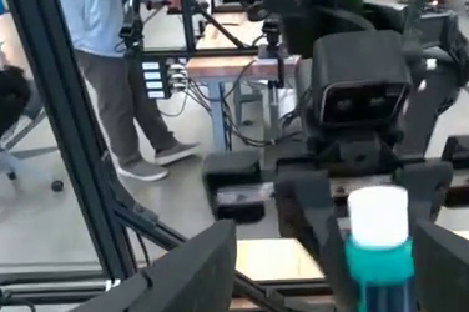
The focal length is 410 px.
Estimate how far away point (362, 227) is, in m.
0.185
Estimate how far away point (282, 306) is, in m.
0.591
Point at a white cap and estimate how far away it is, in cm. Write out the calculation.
Position in the image: (377, 202)
Opposite edges: (377, 186), (379, 248)
Size in the image = √((379 - 377)² + (248 - 186)²) = 62 px
Real size ≈ 3.0 cm
Distance = focal length × real size / size in the image = 410 × 3.0 / 62 = 19.8 cm
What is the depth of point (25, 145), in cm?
274.3
